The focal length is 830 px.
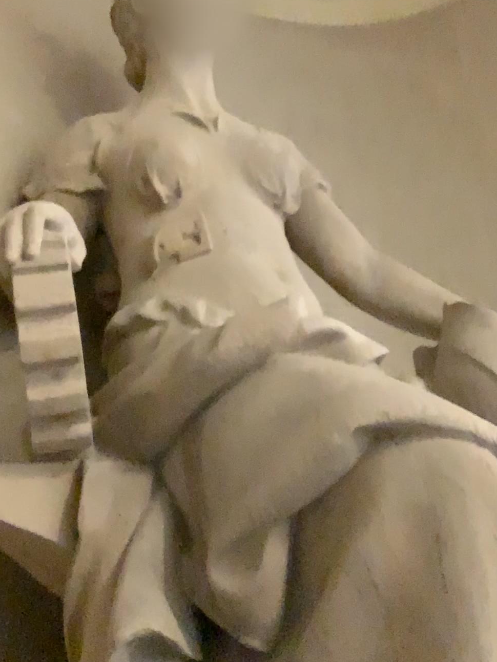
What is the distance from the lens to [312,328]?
5.88ft

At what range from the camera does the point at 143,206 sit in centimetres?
239

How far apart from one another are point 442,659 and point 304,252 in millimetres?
1639

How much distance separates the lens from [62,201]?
2.49 meters

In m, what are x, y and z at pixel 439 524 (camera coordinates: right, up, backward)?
(0.30, -0.31, -1.32)

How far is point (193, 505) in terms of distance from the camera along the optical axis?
1.67 metres

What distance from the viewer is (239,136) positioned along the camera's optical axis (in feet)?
8.41

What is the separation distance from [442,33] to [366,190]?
0.96m

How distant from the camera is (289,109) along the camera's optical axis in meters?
3.80

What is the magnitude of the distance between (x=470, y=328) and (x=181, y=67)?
1.29 meters

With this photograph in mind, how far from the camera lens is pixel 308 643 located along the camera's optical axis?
1383mm

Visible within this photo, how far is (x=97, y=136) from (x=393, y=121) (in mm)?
1772

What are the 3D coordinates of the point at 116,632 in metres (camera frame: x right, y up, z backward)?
(-0.23, -0.52, -1.44)

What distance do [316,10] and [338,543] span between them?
335 cm

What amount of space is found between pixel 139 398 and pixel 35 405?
224mm

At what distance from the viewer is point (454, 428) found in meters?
1.40

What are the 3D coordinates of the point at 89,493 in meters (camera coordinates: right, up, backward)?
(-0.33, -0.34, -1.73)

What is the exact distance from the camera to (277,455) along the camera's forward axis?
1478 millimetres
